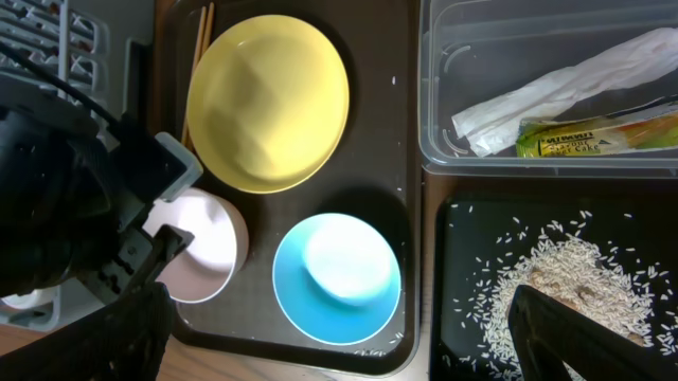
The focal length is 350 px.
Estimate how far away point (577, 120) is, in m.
0.279
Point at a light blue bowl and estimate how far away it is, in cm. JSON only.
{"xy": [337, 319], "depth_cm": 33.9}
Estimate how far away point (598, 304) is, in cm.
29.2
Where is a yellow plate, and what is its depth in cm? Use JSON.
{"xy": [267, 110], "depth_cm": 37.6}
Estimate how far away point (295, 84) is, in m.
0.367
